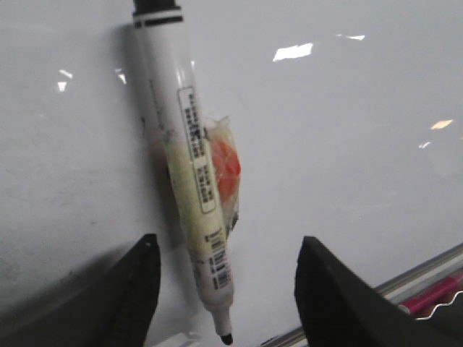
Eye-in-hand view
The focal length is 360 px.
> Is the fingertip distance to the whiteboard @ (338, 93) shorter than 20cm?
[A] No
[B] Yes
B
> How far must the end effector move forward until its tips are level with the marker @ (158, 18)?
1.5cm.
> How much left-right adjustment before the fingers are lined up with the marker @ (158, 18)?
[A] left 2.1cm
[B] right 2.1cm
A
